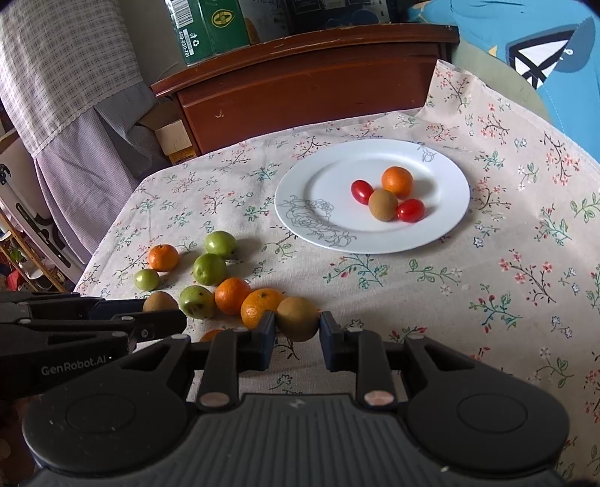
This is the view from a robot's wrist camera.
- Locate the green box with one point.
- <210, 29>
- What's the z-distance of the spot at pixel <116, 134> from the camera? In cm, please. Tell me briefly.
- About 49.5 cm.
